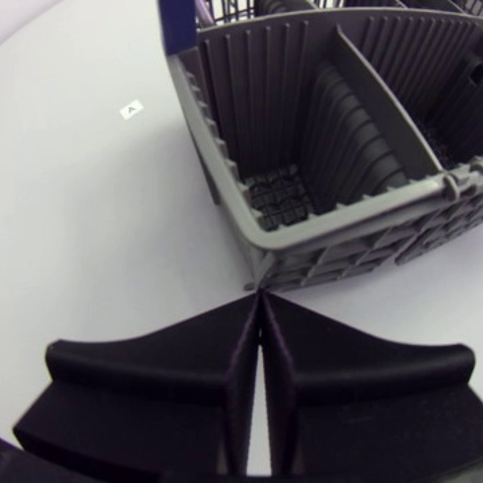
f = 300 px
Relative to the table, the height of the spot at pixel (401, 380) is 131 mm.
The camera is 175 mm above the table.
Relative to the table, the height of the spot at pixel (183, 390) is 131 mm.
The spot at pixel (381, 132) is 83 mm above the table.
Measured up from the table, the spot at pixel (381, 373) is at 132 mm.
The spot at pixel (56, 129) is 0 mm above the table.
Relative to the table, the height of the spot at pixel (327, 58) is 77 mm.
